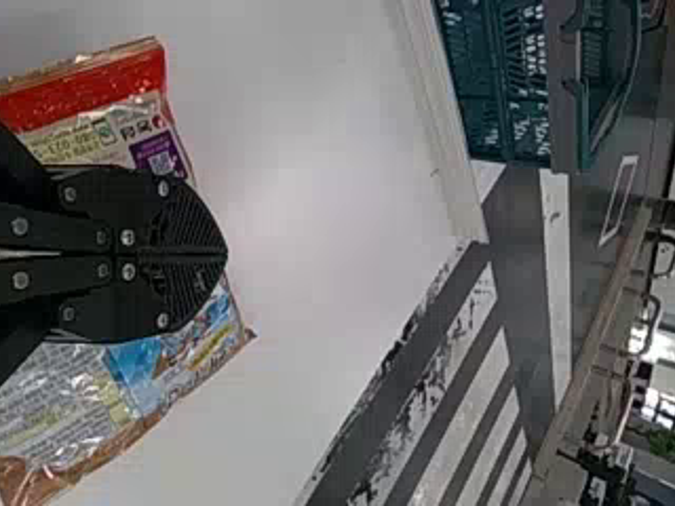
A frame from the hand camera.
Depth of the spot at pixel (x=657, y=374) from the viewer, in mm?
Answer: About 10183 mm.
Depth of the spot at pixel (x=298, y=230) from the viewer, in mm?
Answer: About 416 mm.
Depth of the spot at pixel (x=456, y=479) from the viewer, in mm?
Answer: About 3312 mm.
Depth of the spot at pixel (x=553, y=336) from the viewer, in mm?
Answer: About 4615 mm.
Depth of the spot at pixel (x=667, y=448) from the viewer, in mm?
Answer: About 10212 mm.
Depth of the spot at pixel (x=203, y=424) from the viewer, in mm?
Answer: About 384 mm.
